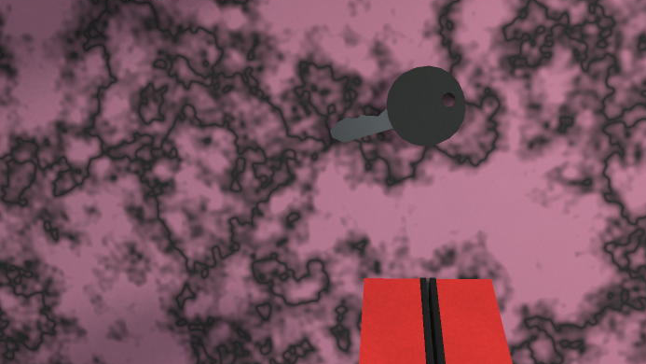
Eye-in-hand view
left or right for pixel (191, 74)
left
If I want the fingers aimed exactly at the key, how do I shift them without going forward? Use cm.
0.2 left; 2.8 up
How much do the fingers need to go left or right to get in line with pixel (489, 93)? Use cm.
2.1 right
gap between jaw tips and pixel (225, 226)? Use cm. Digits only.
7.6
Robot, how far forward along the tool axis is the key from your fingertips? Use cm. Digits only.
5.0
